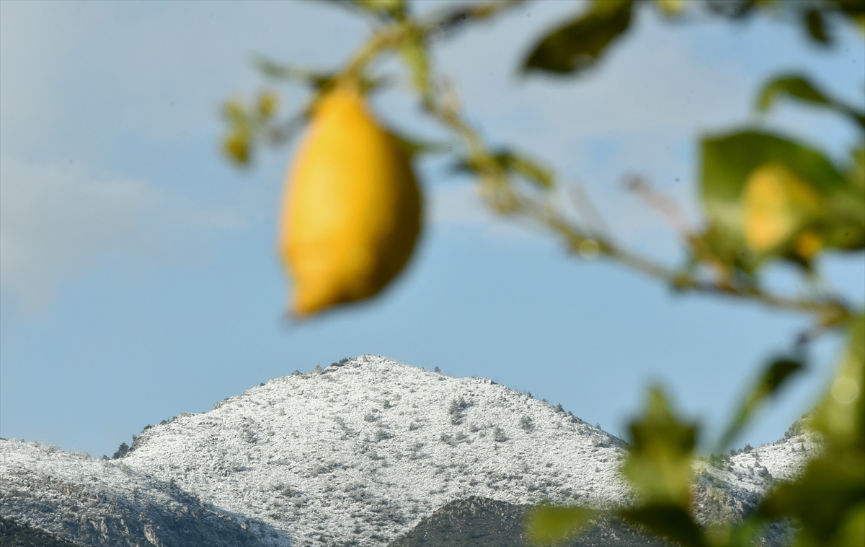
End to end, the yellow lemon near (x=346, y=207) spans about 92 mm.
Edge to edge, the blurred green leaf near (x=769, y=196) spans 58 mm.
Measured across, the yellow lemon near (x=346, y=207) comes to 59 mm.
Measured point to point, the yellow lemon near (x=346, y=207) and the blurred green leaf near (x=769, y=196) are 180 mm apart.
